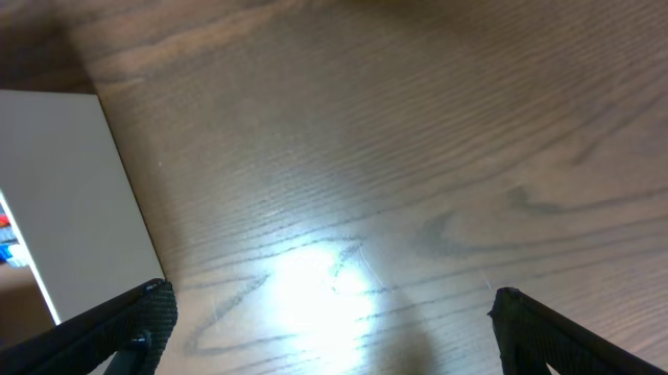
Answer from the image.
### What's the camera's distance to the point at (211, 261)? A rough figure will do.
Approximately 29 centimeters

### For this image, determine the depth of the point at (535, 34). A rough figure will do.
Approximately 24 centimeters

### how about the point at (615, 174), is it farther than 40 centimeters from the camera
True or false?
False

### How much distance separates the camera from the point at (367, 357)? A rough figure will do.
Approximately 30 centimeters

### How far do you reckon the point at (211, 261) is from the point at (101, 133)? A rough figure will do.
Approximately 13 centimeters

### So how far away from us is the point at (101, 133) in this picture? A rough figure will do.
Approximately 25 centimeters

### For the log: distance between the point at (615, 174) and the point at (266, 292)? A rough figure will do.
Approximately 30 centimeters

